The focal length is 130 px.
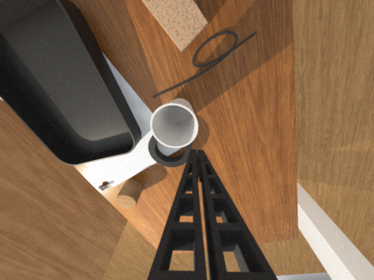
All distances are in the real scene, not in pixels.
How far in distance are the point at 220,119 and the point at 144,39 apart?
217 mm

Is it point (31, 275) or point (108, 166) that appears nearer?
point (108, 166)

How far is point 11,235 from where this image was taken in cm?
47.0

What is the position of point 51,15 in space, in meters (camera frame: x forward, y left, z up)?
(0.231, 0.235, 0.217)

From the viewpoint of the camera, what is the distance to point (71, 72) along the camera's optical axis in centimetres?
27.4

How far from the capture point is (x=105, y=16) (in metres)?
0.230

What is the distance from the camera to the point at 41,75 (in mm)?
280

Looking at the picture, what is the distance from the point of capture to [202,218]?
498 millimetres

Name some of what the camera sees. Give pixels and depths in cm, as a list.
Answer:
- cylinder (129, 194): 37.4 cm
- tray (62, 82): 28.5 cm
- bolt (103, 187): 42.3 cm
- cup (174, 124): 29.9 cm
- box (178, 20): 21.2 cm

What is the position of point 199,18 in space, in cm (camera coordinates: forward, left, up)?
(20.9, -1.9, 19.2)

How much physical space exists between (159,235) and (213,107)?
1.933ft

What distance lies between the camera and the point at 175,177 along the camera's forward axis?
404 mm

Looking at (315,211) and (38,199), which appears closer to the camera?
(38,199)

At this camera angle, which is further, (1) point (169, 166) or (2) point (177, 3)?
(1) point (169, 166)

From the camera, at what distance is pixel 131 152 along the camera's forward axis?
1.208 feet

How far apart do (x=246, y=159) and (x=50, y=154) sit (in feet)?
2.879

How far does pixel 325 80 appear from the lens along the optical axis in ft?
3.513

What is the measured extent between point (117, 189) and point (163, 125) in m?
0.323
